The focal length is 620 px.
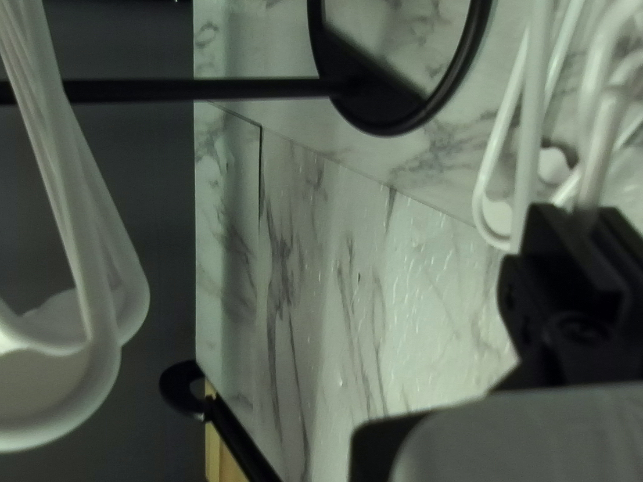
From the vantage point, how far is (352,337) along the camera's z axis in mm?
430

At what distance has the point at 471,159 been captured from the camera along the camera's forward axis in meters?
0.311

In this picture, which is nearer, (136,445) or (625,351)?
(625,351)

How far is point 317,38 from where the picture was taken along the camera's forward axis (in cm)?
40.8

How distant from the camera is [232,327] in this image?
2.053 ft

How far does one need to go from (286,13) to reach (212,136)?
0.583 feet

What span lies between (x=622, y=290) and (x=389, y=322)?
0.268 m

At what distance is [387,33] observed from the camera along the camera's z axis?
1.167ft

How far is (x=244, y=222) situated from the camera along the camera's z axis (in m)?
0.564

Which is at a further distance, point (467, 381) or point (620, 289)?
point (467, 381)

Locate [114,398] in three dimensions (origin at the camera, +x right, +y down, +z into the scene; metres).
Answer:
(-0.267, 0.202, 0.813)

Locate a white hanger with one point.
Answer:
(605, 144)

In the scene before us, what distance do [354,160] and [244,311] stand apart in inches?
9.57

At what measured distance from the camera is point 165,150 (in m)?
0.753

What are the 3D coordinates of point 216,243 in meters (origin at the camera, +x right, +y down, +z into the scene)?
(-0.103, 0.002, 0.629)

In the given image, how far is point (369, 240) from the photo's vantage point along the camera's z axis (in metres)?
0.397

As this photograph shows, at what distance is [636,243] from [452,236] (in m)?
0.190
